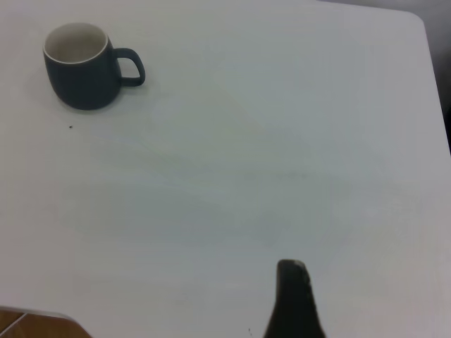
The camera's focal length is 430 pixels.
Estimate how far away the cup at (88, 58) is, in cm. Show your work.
Physical span ~ 11.1 cm
Edges: (71, 23), (110, 101)
Span in pixels = sqrt((110 - 71)**2 + (101 - 23)**2) = 87 px
Distance from the camera = focal length * physical span / span in pixels = 430 * 11.1 / 87 = 54.9 cm
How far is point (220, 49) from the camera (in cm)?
68.0
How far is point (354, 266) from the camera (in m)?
0.500
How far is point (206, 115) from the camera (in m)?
0.611
